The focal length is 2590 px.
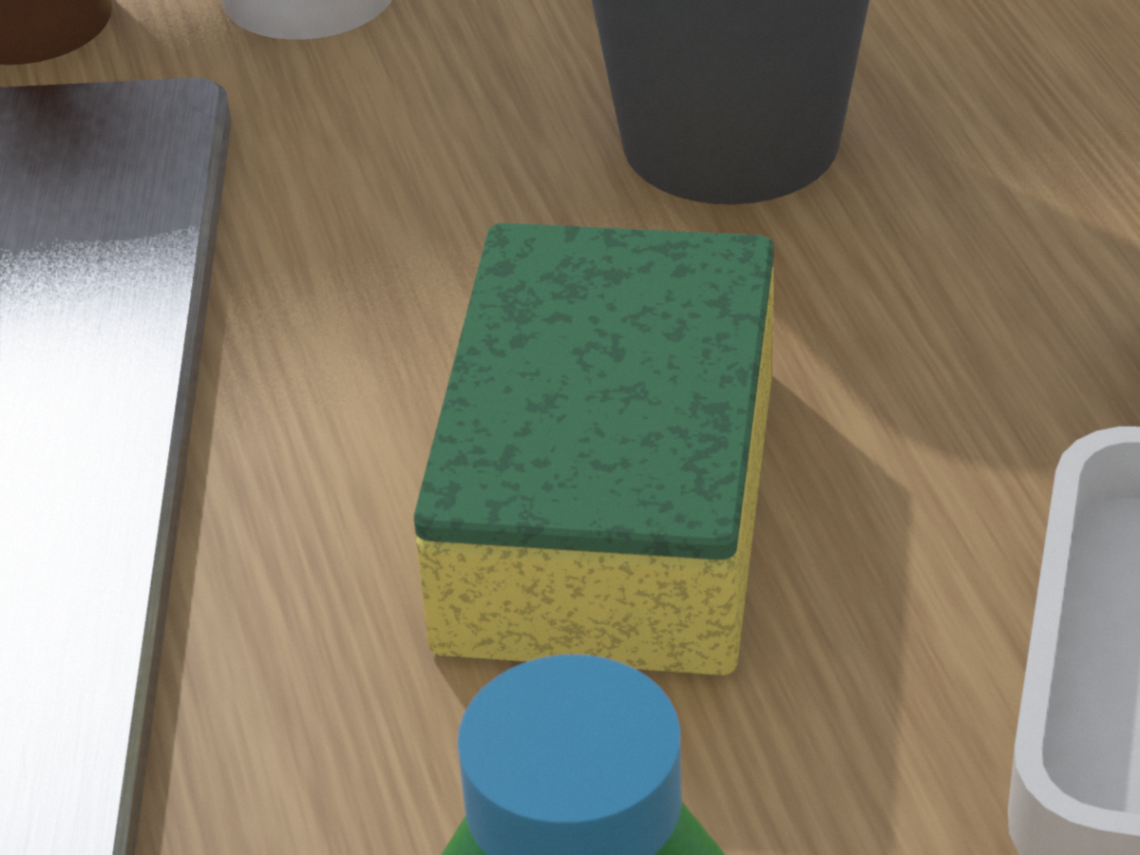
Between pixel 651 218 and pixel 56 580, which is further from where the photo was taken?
pixel 651 218

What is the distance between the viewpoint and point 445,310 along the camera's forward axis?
0.630m

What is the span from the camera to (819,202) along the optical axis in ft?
2.150

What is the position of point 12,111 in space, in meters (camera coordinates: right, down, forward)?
(-0.146, -0.083, 0.680)

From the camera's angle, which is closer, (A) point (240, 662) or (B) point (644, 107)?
(A) point (240, 662)

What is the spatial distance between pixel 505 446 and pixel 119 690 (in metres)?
0.093

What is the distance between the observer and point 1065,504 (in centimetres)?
54.1

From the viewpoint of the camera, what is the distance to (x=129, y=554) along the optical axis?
553mm

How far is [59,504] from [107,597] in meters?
0.032

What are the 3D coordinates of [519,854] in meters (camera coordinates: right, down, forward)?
(-0.007, 0.057, 0.344)

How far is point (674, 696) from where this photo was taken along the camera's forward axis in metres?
0.532

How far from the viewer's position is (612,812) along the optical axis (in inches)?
13.31

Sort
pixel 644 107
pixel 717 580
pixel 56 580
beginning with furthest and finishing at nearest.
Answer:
1. pixel 644 107
2. pixel 56 580
3. pixel 717 580

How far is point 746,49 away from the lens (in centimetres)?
61.7

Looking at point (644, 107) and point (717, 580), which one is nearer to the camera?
point (717, 580)

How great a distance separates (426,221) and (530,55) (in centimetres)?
7.8

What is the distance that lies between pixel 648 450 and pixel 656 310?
0.149ft

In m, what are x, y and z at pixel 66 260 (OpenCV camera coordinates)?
(-0.123, -0.041, 0.631)

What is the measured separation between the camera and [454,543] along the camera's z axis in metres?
0.520

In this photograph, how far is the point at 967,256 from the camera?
636mm

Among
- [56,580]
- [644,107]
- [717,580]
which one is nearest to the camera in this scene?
[717,580]

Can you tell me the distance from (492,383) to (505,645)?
0.182 feet

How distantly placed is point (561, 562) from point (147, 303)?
15.2cm
